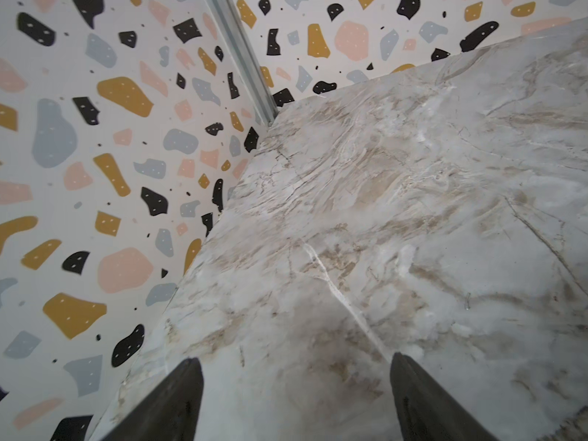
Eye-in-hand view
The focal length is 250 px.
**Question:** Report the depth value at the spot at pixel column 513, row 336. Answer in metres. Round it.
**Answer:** 0.15 metres

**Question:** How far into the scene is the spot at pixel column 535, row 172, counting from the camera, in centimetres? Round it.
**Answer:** 21 centimetres

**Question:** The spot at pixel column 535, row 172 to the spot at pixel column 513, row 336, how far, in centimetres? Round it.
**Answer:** 14 centimetres

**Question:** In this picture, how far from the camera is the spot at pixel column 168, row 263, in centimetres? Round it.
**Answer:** 36 centimetres

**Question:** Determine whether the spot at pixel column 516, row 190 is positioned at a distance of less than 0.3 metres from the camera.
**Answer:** yes

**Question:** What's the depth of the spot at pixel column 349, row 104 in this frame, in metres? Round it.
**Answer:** 0.41 metres

